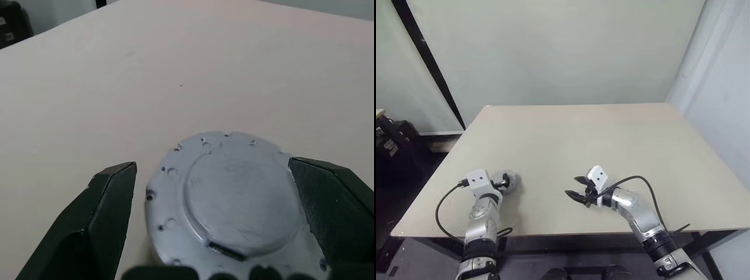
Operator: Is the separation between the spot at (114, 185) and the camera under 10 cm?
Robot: Yes
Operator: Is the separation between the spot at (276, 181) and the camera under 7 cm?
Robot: No
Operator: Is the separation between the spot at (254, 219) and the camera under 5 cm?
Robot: No
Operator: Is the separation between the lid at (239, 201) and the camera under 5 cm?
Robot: No
